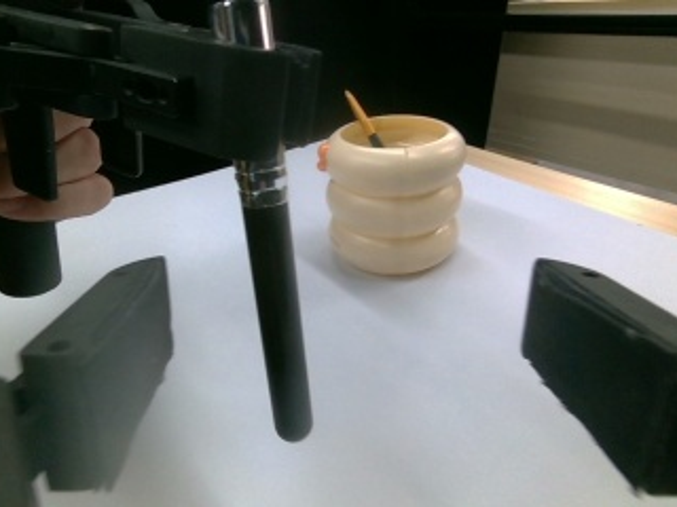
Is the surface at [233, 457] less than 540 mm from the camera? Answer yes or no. Yes.
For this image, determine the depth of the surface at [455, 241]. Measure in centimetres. Looks like 36.1 cm.
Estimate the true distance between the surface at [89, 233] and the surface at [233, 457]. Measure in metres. I get 0.325 m.
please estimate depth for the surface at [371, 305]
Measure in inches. About 12.7 in.
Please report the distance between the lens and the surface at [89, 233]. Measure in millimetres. Maybe 449 mm.
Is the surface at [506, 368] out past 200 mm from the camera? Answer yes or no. Yes.
